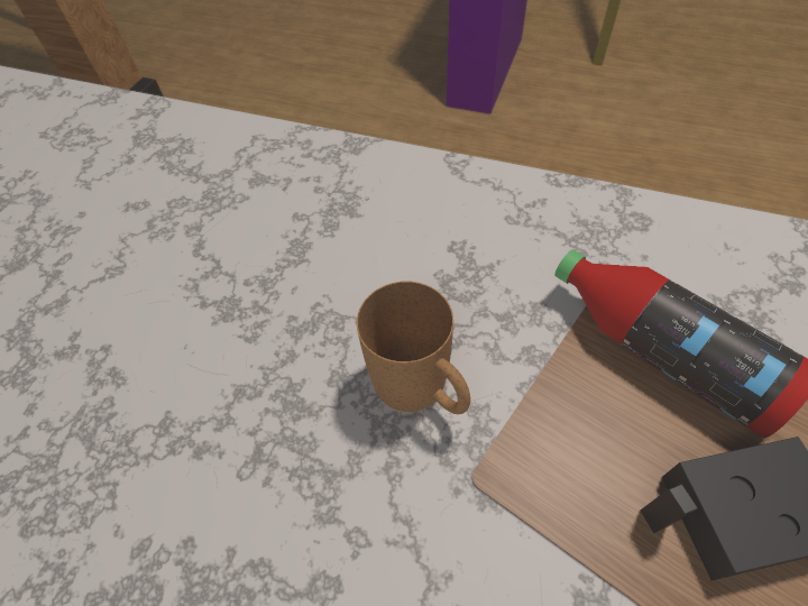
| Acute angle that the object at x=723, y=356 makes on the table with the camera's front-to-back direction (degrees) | 42° |
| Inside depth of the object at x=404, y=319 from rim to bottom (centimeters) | 9.1 cm |
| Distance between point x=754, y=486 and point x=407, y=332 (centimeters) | 28.5 cm |
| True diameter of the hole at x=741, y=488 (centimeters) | 1.8 cm |
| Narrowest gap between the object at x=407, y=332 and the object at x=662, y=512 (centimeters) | 14.4 cm |
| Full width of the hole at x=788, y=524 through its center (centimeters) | 1.4 cm |
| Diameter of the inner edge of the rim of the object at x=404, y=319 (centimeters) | 7.1 cm |
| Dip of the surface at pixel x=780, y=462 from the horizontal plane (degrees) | 0° |
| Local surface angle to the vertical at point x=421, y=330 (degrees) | 4° |
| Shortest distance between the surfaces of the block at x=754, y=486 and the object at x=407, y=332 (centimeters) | 15.7 cm |
